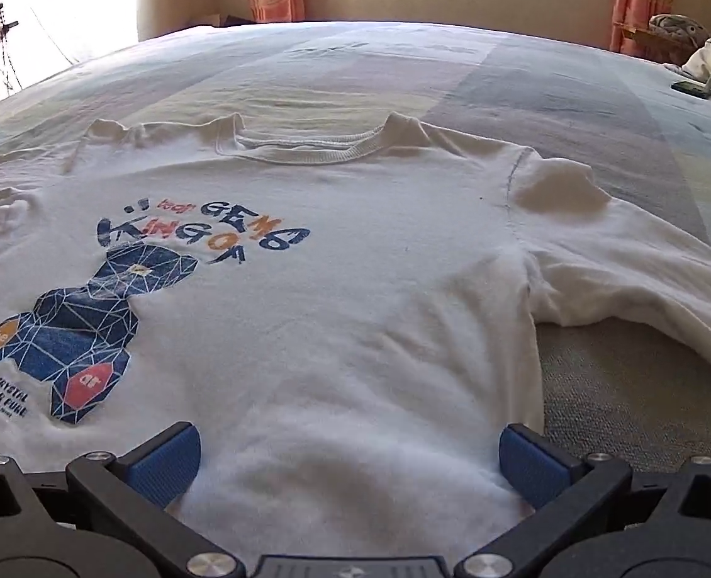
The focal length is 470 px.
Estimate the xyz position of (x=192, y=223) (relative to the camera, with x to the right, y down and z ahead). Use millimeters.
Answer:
(-99, -40, 271)

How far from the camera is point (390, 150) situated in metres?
0.336

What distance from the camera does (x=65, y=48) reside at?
1.608 m

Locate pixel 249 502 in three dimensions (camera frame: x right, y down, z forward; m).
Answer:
(-0.032, 0.064, 0.129)

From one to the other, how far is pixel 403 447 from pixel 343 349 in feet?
0.164

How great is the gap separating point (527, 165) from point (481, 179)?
1.34 inches

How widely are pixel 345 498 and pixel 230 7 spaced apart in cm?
294.0

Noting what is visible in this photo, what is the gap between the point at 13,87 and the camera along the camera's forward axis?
141.7 centimetres

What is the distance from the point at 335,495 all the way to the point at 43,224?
11.70 inches

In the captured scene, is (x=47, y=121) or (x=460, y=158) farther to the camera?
(x=47, y=121)

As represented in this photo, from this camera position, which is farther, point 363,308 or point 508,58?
point 508,58

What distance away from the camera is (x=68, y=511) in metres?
0.070

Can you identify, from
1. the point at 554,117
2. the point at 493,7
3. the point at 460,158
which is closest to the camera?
the point at 460,158

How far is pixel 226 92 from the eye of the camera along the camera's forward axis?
525 mm

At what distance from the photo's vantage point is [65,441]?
14.7 cm

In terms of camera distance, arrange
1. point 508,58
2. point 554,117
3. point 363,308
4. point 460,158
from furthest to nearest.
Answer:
point 508,58, point 554,117, point 460,158, point 363,308

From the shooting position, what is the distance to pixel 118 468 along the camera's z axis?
0.087 metres

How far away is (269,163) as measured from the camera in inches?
13.19

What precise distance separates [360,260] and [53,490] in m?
0.175

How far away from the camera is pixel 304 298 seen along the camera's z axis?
0.673ft

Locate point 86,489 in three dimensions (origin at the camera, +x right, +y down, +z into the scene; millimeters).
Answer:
(-47, 34, 66)

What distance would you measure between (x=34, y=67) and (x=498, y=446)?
2193mm

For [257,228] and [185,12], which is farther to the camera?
[185,12]
